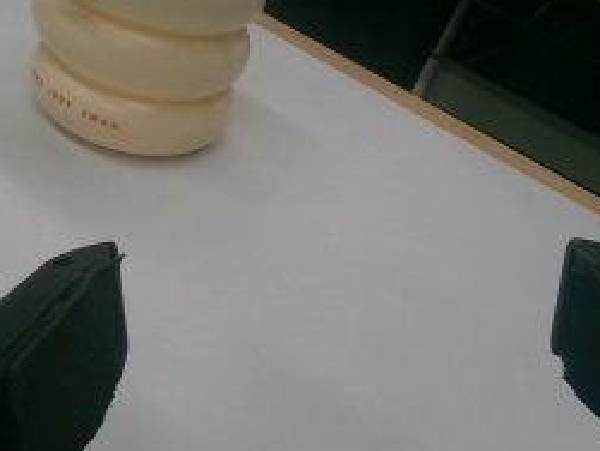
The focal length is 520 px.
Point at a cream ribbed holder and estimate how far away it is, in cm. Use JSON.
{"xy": [145, 8], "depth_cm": 20.9}
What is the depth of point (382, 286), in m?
0.253
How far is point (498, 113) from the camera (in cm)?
170.2
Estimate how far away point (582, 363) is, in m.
0.086
